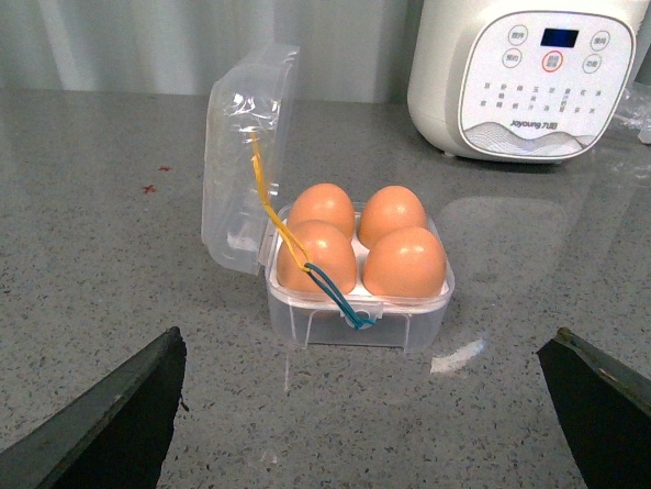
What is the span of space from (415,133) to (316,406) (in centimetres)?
44.0

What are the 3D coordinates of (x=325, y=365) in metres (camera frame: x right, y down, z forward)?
(0.000, 0.062, 0.224)

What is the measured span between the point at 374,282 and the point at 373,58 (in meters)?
0.530

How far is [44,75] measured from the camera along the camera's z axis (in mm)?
663

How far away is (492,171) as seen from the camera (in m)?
0.464

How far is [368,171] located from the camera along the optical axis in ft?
1.464

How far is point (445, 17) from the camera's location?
1.387ft

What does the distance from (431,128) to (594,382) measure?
0.424 m

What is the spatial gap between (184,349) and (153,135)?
0.469m

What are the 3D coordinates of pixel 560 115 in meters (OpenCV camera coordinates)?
(0.223, -0.122, 0.416)

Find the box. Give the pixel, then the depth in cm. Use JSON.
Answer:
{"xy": [359, 304], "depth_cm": 21.2}

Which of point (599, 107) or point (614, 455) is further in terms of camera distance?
point (599, 107)

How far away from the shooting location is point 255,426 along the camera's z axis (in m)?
0.191

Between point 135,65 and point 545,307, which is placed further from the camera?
point 135,65

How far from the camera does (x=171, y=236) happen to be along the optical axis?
321mm

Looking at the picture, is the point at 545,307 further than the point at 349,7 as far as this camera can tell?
No

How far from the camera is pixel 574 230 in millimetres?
365

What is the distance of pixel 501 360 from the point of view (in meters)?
0.233
